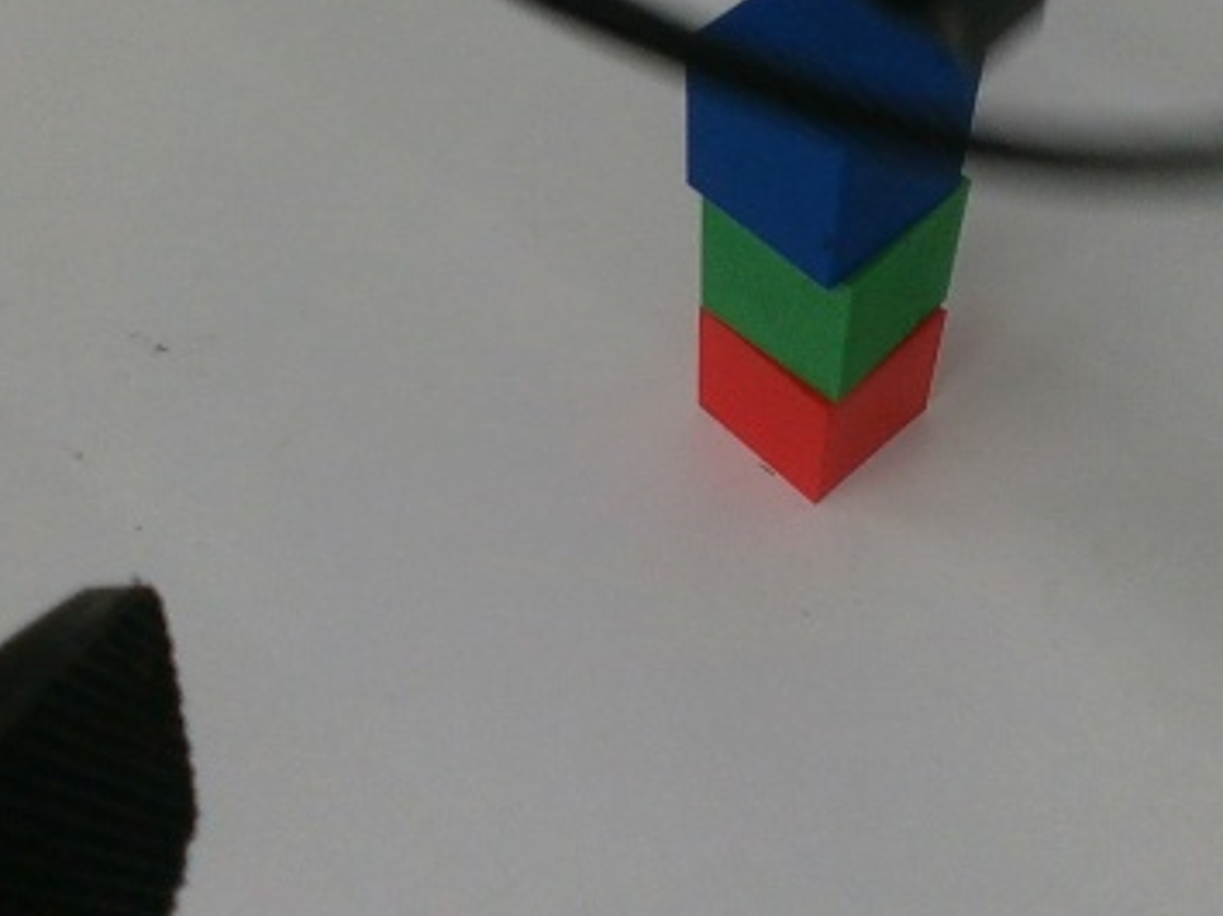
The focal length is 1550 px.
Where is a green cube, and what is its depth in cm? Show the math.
Location: (828, 328)
Opposite edges: (704, 304), (948, 287)
Span in the image = sqrt((948 - 704)^2 + (304 - 287)^2) = 245 px
Physical span ≈ 6.5 cm
Depth = focal length * physical span / span in the image = 1550 * 6.5 / 245 = 41.1 cm
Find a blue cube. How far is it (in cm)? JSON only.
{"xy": [818, 187], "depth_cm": 35.3}
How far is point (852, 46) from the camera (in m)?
0.356
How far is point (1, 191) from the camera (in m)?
0.512
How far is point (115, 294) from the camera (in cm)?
48.7
